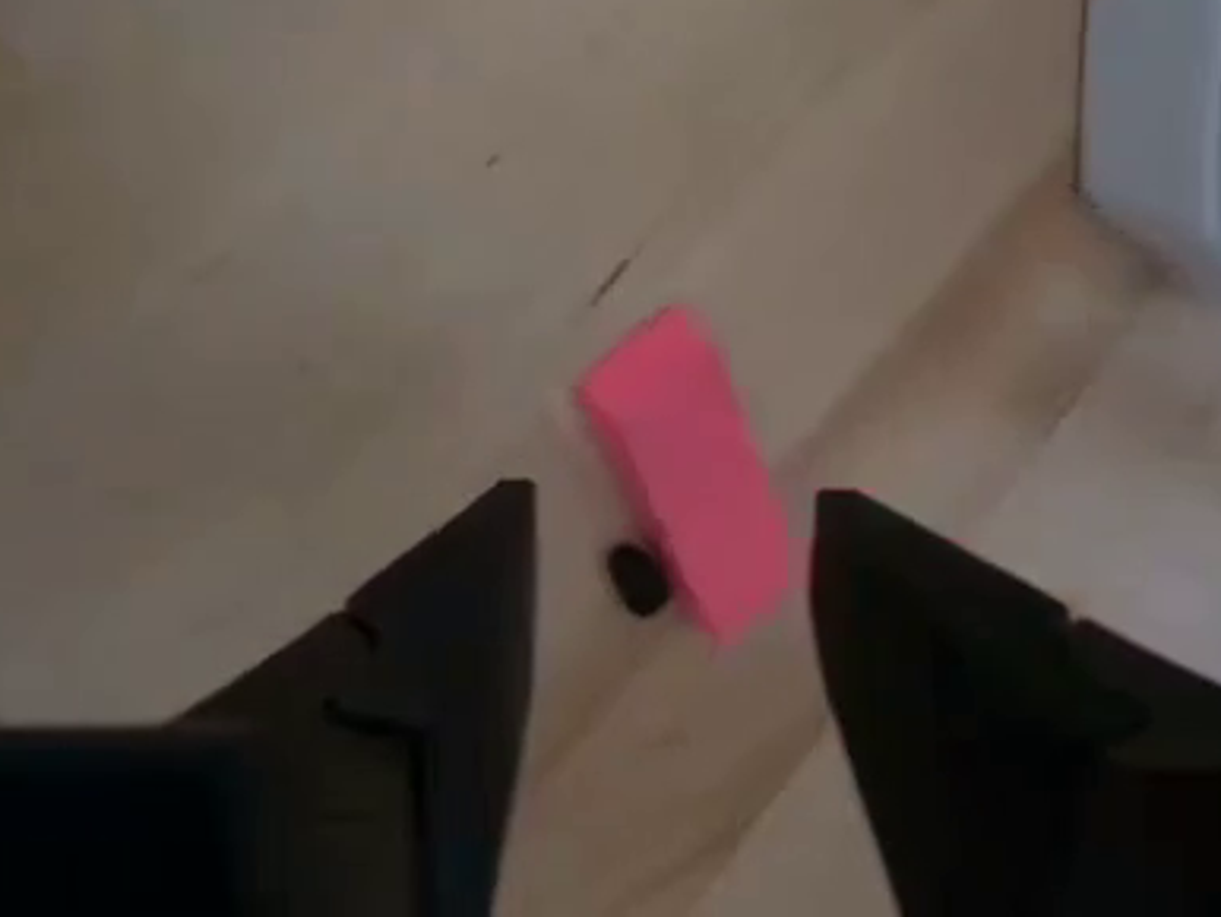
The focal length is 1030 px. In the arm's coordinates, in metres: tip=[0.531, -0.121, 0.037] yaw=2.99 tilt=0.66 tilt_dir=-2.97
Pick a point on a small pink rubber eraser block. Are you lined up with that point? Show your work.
Small pink rubber eraser block: at (659, 400)
Going straight down, the gripper lands at: (501, 461)
Gap right in the picture ~ 0.023 m
Gap up in the picture ~ 0.007 m
Picture right, in the arm's axes = (cos(yaw), sin(yaw)) = (cos(2.99), sin(2.99)) = (-0.989, 0.151)
Picture up, in the arm's axes = (-sin(yaw), cos(yaw)) = (-0.151, -0.989)
Move = gap right * picture right + gap up * picture up = 0.023 * (-0.989, 0.151) + 0.007 * (-0.151, -0.989) = (-0.024, -0.003) m
Target = tip + move = (0.531, -0.121) + (-0.024, -0.003) = (0.507, -0.124) m
Distance to move = sqrt((-0.024)**2 + (-0.003)**2) = 0.024 m
Lined up (within 0.02 m)? 0.024 >= 0.02, so no
